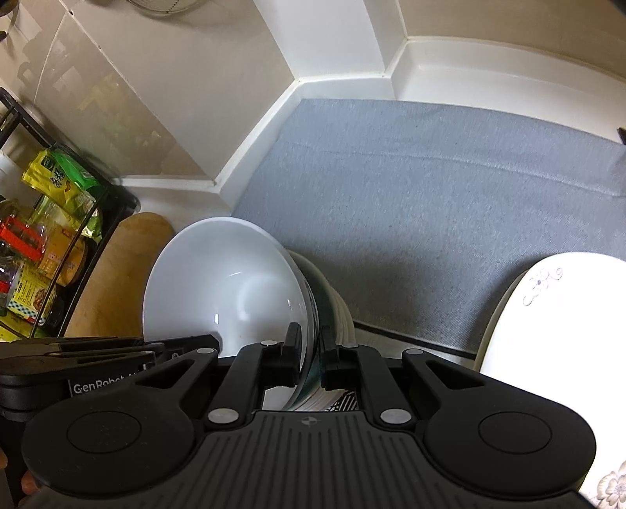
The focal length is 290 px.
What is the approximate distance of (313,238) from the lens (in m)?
0.30

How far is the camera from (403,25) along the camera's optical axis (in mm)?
328

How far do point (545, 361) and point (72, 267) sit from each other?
0.65 metres

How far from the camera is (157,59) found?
0.20 m

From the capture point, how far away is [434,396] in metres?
0.06

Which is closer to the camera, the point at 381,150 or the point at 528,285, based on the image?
the point at 528,285

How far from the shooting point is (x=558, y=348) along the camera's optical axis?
0.542ft

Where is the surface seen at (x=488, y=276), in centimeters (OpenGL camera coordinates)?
(14.8, -0.9, -22.2)

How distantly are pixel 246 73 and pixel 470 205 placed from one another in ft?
1.00

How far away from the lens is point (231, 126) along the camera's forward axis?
32.2 centimetres

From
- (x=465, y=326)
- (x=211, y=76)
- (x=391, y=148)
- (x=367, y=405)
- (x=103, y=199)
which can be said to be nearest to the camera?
(x=367, y=405)

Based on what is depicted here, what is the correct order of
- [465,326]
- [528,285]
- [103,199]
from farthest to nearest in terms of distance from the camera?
1. [103,199]
2. [465,326]
3. [528,285]

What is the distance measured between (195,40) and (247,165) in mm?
173

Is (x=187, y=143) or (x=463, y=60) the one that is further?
(x=463, y=60)

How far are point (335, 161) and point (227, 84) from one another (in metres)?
0.16

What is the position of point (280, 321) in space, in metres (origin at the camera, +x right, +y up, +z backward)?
(-0.022, -0.034, -0.180)

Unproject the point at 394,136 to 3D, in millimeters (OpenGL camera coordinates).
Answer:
(96, 159, -329)

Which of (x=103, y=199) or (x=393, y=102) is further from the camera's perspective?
(x=103, y=199)

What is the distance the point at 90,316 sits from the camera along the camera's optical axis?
0.37m

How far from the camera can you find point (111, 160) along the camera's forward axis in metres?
0.40

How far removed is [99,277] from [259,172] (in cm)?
33.3

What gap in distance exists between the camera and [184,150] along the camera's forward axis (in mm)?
280

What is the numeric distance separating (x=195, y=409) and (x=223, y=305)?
0.12 meters
